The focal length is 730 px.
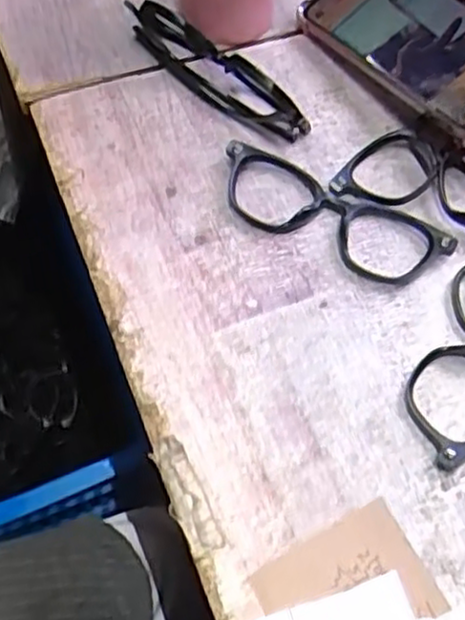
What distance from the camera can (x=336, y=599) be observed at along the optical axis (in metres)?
0.320

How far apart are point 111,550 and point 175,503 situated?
0.916 ft

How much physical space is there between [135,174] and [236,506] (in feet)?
0.662

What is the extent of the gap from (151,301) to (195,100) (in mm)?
147

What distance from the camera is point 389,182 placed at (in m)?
0.436

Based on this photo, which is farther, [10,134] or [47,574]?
[10,134]

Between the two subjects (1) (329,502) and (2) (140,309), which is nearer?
(1) (329,502)

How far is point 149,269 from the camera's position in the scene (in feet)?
1.311

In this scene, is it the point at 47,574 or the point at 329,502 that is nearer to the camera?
the point at 329,502

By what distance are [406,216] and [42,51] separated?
256mm

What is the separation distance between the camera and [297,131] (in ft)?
1.454

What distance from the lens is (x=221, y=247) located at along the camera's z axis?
1.336 ft

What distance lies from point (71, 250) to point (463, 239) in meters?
0.528

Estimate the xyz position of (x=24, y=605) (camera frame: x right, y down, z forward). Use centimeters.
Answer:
(-13.9, 19.8, 50.6)

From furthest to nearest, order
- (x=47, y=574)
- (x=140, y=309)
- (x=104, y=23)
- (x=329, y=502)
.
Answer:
(x=47, y=574) → (x=104, y=23) → (x=140, y=309) → (x=329, y=502)

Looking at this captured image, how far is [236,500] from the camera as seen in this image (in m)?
0.345

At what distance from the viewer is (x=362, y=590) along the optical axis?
32.0 cm

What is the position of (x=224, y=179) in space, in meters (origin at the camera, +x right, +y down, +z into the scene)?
(-0.004, -0.077, 0.428)

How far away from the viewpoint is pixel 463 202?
432 millimetres

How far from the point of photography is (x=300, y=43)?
488 mm

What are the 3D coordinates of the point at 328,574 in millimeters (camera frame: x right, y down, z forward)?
(43, 116, 327)

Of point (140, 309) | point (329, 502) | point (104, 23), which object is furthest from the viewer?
point (104, 23)

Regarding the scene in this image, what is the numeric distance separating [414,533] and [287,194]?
0.200m
